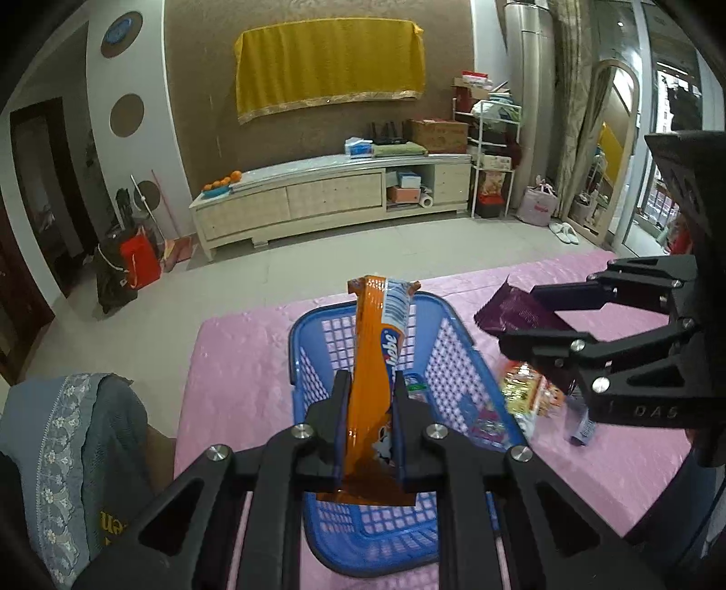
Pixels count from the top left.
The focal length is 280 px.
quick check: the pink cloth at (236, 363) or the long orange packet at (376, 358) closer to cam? The long orange packet is closer to the camera.
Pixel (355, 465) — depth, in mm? I'd say 82mm.
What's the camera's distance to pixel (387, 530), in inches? The depth is 9.0in.
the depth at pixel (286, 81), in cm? Estimated at 117.4cm.
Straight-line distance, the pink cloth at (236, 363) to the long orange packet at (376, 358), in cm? It comes to 38.7cm.
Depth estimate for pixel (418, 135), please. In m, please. Around 1.478m.
